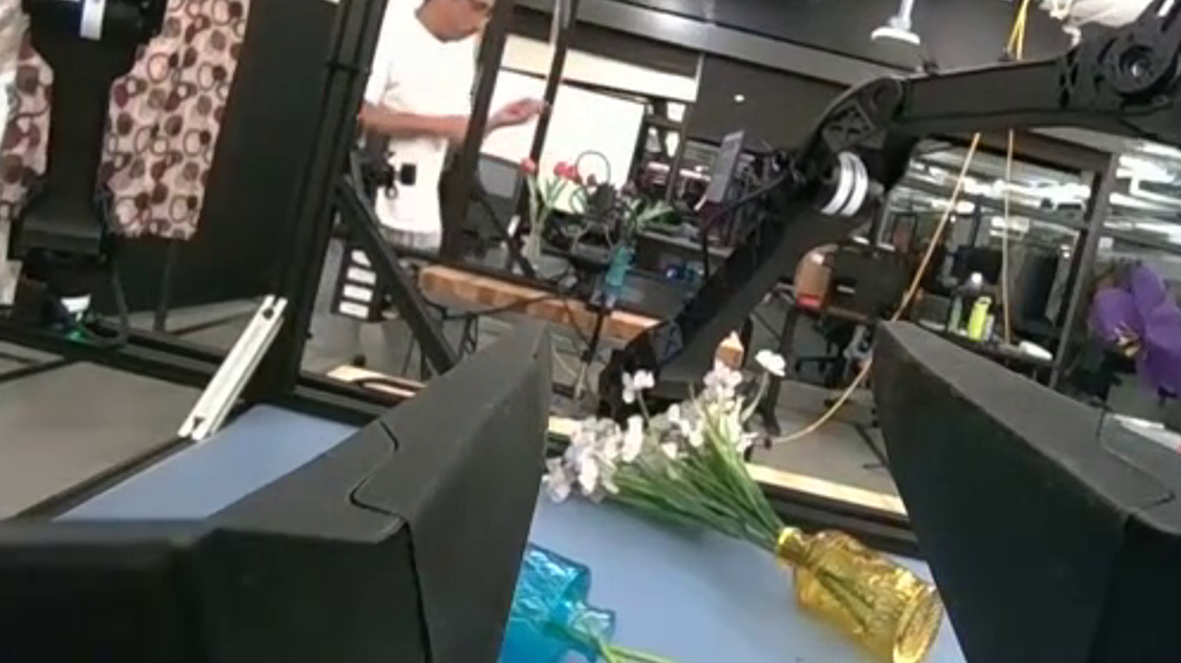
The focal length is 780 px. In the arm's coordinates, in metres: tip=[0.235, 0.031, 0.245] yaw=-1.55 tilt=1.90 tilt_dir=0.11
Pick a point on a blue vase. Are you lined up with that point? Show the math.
Blue vase: at (554, 628)
Where the gripper would land if lowered straight down: below the picture
Gap right in the picture: about -0.014 m
Gap up in the picture: about 0.327 m
Picture right, in the arm's axes = (cos(yaw), sin(yaw)) = (cos(-1.55), sin(-1.55)) = (0.021, -1.000)
Picture up, in the arm's axes = (-sin(yaw), cos(yaw)) = (1.000, 0.021)
Move = gap right * picture right + gap up * picture up = -0.014 * (0.021, -1.000) + 0.327 * (1.000, 0.021) = (0.327, 0.021) m
Goal = tip + move = (0.235, 0.031) + (0.327, 0.021) = (0.562, 0.052) m
Distance to move = sqrt(0.327^2 + 0.021^2) = 0.328 m
Lined up (within 0.02 m)? 0.328 >= 0.02, so no
